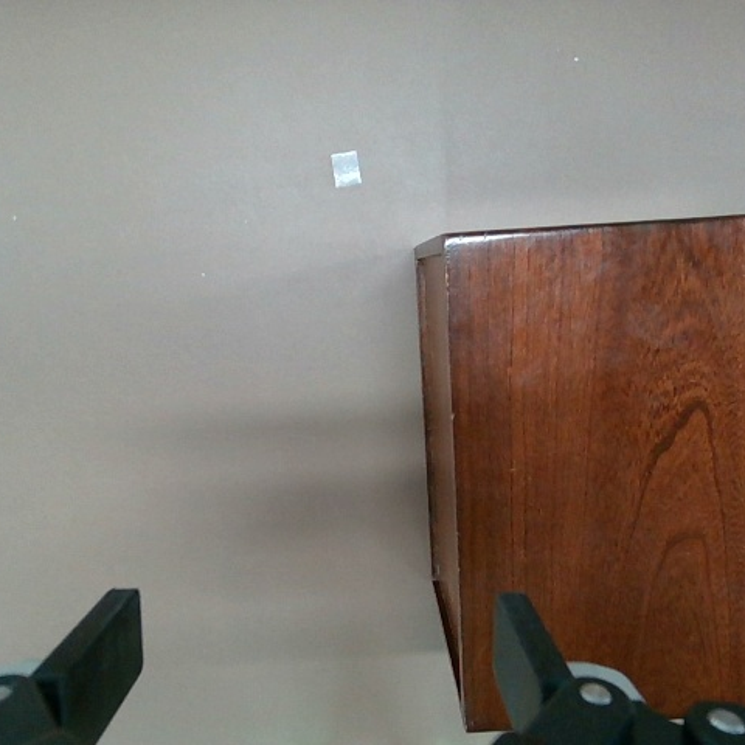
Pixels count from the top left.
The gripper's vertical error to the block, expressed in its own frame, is 4.0 cm up.
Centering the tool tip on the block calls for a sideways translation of 18.5 cm to the right.
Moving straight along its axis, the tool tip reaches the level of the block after 21.5 cm.
